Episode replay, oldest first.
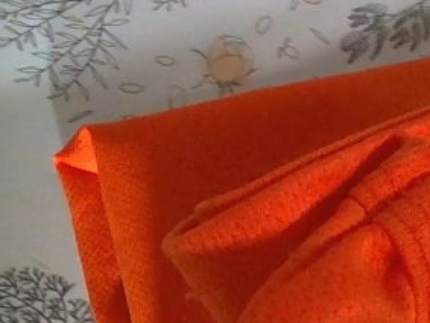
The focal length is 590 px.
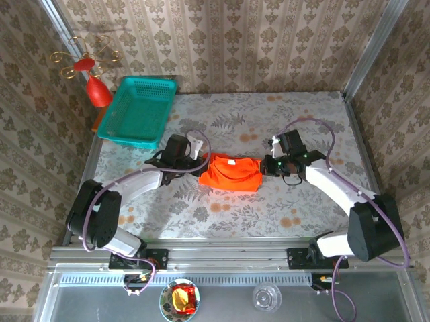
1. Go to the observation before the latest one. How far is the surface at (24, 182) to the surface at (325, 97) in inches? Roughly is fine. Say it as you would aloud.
Four inches.
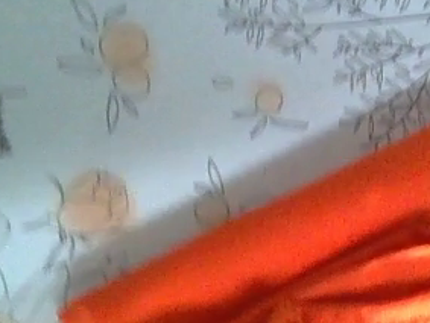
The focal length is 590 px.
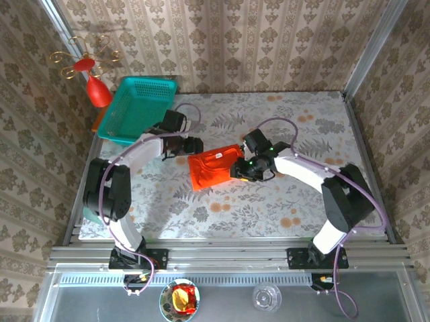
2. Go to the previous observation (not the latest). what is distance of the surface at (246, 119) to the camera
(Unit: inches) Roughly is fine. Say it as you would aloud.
Seven inches.
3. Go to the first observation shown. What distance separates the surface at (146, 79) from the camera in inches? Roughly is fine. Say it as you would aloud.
Eight inches.
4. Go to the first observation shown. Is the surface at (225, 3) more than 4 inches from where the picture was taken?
Yep.
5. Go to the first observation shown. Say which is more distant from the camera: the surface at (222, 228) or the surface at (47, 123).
The surface at (47, 123).
